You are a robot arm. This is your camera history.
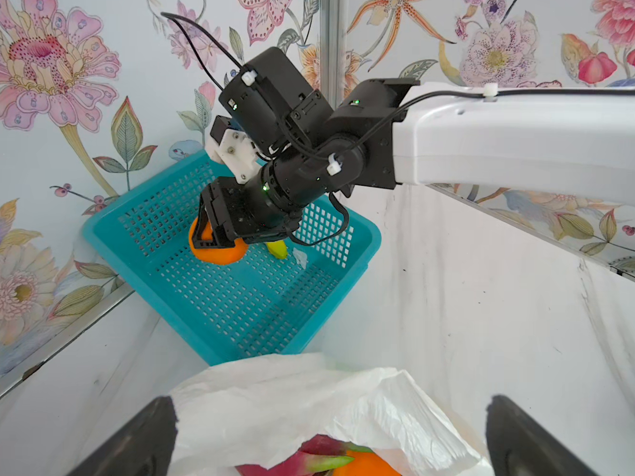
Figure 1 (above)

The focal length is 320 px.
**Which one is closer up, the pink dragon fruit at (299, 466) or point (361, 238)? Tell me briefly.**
The pink dragon fruit at (299, 466) is in front.

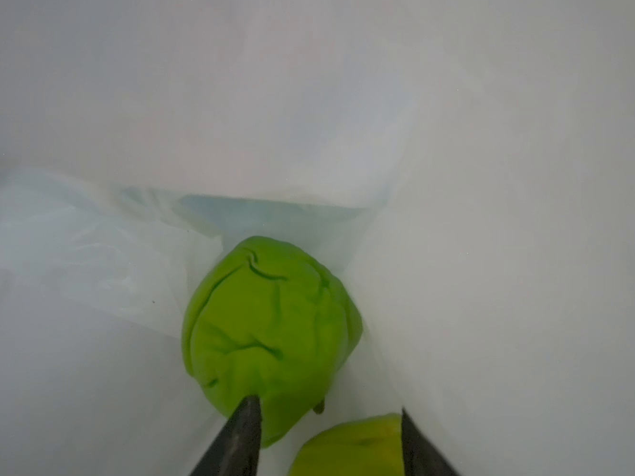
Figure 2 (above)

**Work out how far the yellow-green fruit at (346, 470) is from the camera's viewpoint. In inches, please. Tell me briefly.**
Maybe 4.7 inches.

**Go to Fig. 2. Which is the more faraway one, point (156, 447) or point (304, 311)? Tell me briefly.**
My answer is point (156, 447).

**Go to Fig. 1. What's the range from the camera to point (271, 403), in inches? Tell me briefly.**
That's 6.6 inches.

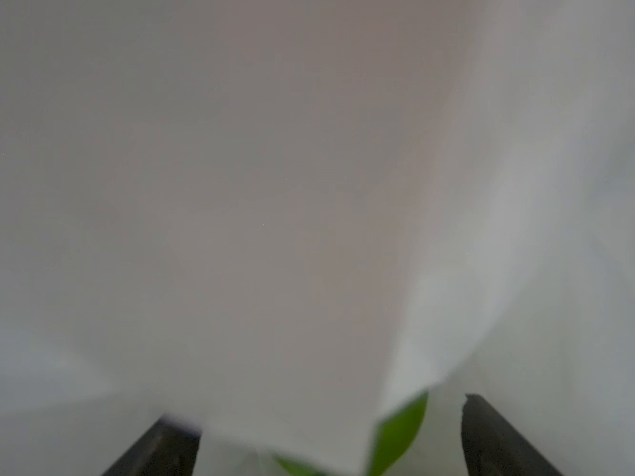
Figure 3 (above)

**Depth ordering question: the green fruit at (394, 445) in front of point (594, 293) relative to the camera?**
yep

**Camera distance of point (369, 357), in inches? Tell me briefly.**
Looks like 6.2 inches.

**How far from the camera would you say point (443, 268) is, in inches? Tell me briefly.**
Estimated at 6.9 inches.

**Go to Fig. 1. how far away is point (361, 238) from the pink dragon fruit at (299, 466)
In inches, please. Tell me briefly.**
10.5 inches or so.

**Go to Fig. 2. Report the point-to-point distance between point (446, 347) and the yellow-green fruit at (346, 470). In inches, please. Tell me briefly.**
Close to 3.4 inches.

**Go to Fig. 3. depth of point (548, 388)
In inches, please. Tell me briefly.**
6.1 inches.

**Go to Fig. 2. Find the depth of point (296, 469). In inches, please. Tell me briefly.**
Around 5.1 inches.

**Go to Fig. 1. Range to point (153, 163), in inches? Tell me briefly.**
It's roughly 20.4 inches from the lens.

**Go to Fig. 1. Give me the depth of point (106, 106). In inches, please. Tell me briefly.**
Close to 17.0 inches.

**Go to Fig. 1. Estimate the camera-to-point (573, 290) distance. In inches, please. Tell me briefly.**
It's about 19.7 inches away.

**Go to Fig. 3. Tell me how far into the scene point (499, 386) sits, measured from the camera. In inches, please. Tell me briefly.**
Approximately 6.0 inches.

